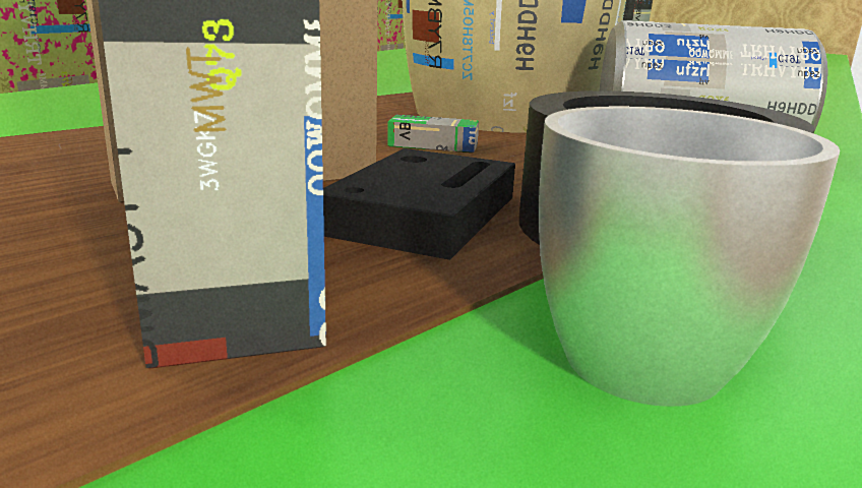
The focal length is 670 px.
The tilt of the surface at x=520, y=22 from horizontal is 86°.
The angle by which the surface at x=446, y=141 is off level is 90°.
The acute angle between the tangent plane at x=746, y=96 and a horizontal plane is 84°.
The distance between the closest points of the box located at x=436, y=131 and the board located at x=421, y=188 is 69mm.
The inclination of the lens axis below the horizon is 21°.
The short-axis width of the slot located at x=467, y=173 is 8mm.
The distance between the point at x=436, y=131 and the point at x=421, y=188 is 134mm.
